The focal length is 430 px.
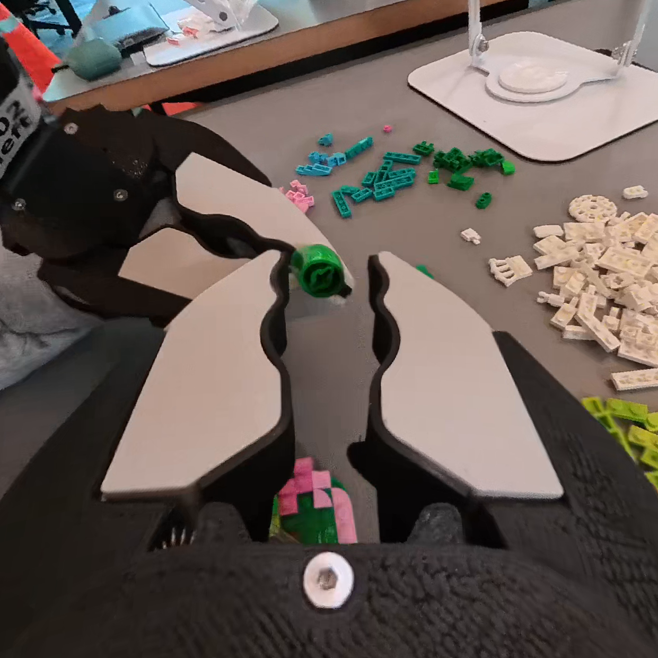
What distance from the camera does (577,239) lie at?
27.0cm

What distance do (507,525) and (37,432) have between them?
0.28 meters

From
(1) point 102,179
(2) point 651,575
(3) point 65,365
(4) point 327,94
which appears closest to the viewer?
(2) point 651,575

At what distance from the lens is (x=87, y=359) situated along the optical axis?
293mm

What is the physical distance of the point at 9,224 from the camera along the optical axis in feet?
0.56

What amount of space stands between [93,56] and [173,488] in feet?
1.92

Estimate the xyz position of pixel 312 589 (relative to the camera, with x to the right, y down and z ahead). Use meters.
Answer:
(-0.002, 0.030, 0.054)

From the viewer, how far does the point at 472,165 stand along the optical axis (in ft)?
1.11

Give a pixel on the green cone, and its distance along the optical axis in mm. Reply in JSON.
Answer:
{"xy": [319, 271], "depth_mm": 147}

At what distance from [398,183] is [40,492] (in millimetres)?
323

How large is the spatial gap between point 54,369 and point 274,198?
0.21m

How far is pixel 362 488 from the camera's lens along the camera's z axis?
214 millimetres

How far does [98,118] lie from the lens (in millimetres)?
180

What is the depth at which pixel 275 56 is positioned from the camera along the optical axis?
480 millimetres

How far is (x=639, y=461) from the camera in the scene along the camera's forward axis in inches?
7.76

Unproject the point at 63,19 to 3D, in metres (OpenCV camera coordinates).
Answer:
(-2.403, -2.833, 3.577)

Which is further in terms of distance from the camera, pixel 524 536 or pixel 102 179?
pixel 102 179
